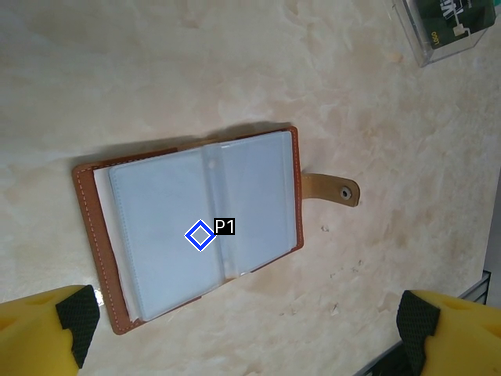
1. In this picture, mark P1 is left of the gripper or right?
left
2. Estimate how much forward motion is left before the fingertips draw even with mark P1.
9.5 centimeters
